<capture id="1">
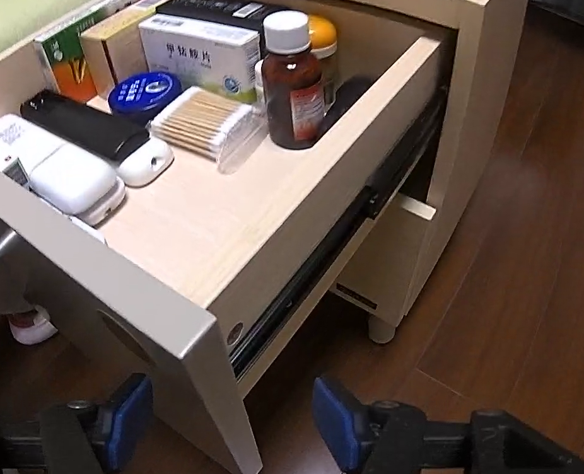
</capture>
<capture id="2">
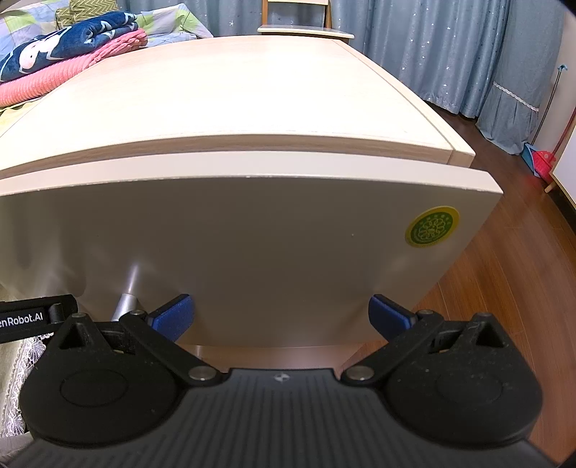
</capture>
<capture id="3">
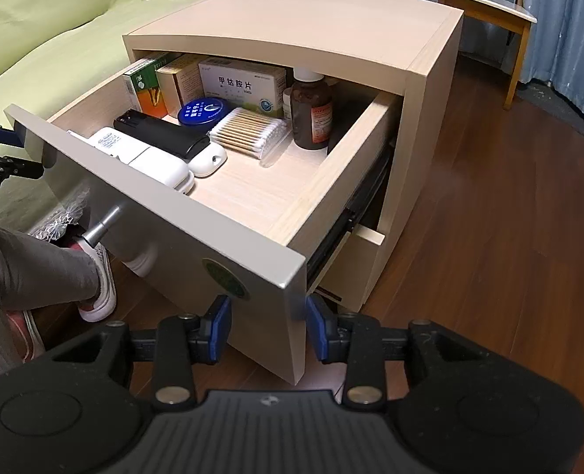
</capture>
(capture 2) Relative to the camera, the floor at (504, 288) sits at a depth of 600 mm.
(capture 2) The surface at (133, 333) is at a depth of 68 mm.
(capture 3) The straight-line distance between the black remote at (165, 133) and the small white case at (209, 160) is 63 mm.
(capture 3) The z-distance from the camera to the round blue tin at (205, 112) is 346 mm.
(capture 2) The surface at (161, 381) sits 49 mm from the camera.
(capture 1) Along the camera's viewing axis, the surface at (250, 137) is 337 mm out.
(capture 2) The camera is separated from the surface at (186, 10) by 933 mm.
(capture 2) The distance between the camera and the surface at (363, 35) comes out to 1187 mm.
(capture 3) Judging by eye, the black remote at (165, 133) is 322 mm from the camera.
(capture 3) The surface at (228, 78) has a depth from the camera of 333 mm.
